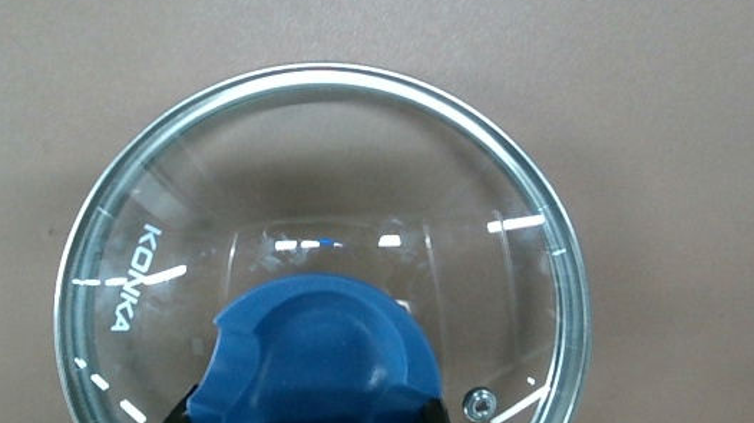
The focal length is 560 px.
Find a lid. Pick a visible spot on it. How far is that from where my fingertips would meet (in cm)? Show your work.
Where the fingertips would meet: pixel (312, 412), depth: about 16.4 cm
Lid: pixel (350, 171), depth: about 18.4 cm
Ahead = object depth - fingertip depth = 18.4 - 16.4 = 2.0 cm
Right of the fingertips: about 1.1 cm
Down from the fingertips: about -7.3 cm
Total distance = sqrt(ahead^2 + right^2 + down^2) = sqrt(2.0^2 + 1.1^2 + (-7.3)^2) = 7.6 cm
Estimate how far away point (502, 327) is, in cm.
18.9
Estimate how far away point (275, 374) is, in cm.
13.2
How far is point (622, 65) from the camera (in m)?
0.196
